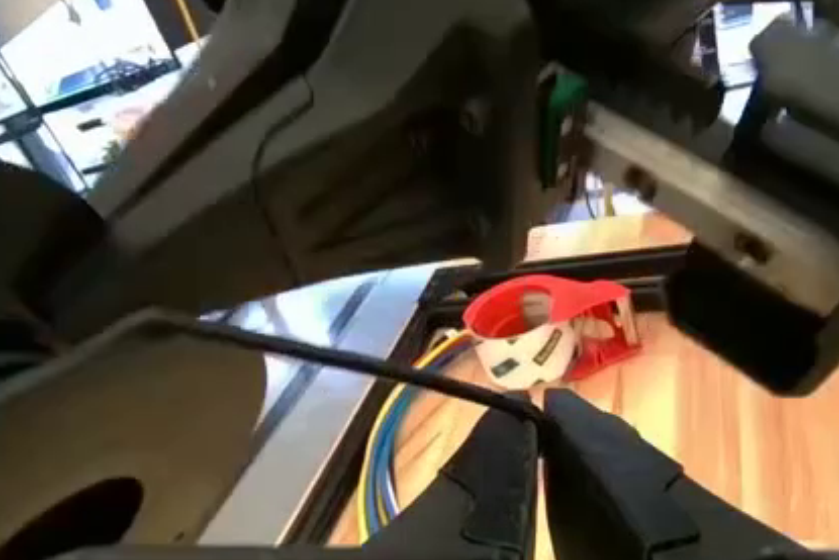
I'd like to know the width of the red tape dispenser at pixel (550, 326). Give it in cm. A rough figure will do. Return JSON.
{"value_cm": 12}
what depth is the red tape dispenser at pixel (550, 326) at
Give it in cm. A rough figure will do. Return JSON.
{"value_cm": 50}
